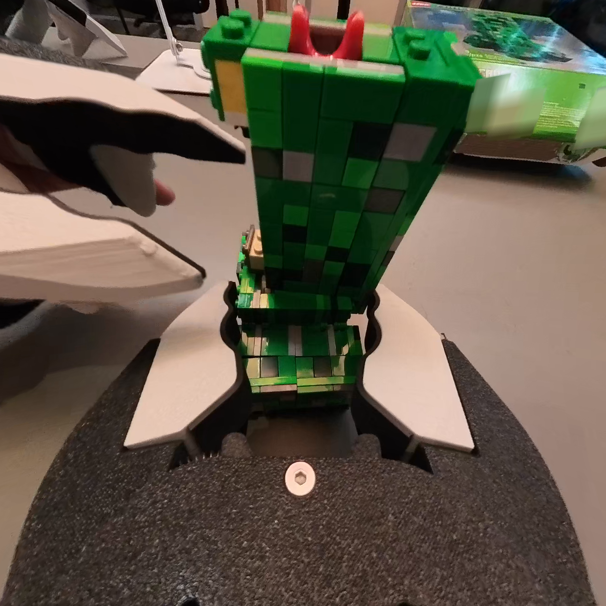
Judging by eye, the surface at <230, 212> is 24 centimetres from the camera.
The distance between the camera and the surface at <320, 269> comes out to 10 centimetres.
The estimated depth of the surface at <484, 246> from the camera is 23 centimetres.
